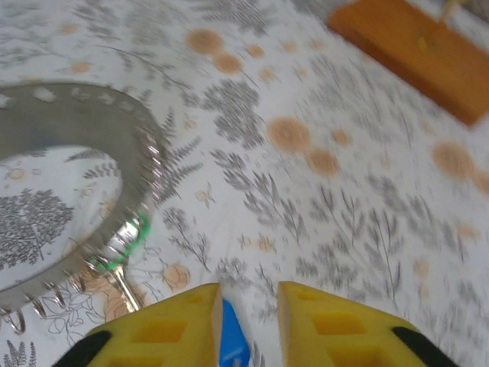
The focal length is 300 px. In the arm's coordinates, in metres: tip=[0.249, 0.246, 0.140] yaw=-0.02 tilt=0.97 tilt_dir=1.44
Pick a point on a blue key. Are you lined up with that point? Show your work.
Blue key: pixel (231, 340)
Going straight down, the gripper lands at: (220, 327)
Gap right in the picture ≈ 0.006 m
Gap up in the picture ≈ -0.008 m
Picture right, in the arm's axes = (cos(yaw), sin(yaw)) = (cos(-0.02), sin(-0.02)) = (1.000, -0.020)
Picture up, in the arm's axes = (-sin(yaw), cos(yaw)) = (0.020, 1.000)
Move = gap right · picture right + gap up · picture up = 0.006 · (1.000, -0.020) + (-0.008) · (0.020, 1.000) = (0.006, -0.008) m
Goal = tip + move = (0.249, 0.246) + (0.006, -0.008) = (0.255, 0.238) m
Length of the move = √(0.006² + (-0.008)²) = 0.010 m
Lined up (within 0.02 m)? 0.010 < 0.02, so yes
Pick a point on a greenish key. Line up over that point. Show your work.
Greenish key: pixel (131, 235)
Going straight down, the gripper lands at: (220, 327)
Gap right in the picture ≈ -0.067 m
Gap up in the picture ≈ 0.062 m
Picture right, in the arm's axes = (cos(yaw), sin(yaw)) = (cos(-0.02), sin(-0.02)) = (1.000, -0.020)
Picture up, in the arm's axes = (-sin(yaw), cos(yaw)) = (0.020, 1.000)
Move = gap right · picture right + gap up · picture up = -0.067 · (1.000, -0.020) + 0.062 · (0.020, 1.000) = (-0.066, 0.063) m
Goal = tip + move = (0.249, 0.246) + (-0.066, 0.063) = (0.183, 0.309) m
Length of the move = √((-0.066)² + 0.063²) = 0.091 m
Lined up already (within 0.02 m)? 0.091 ≥ 0.02, so no
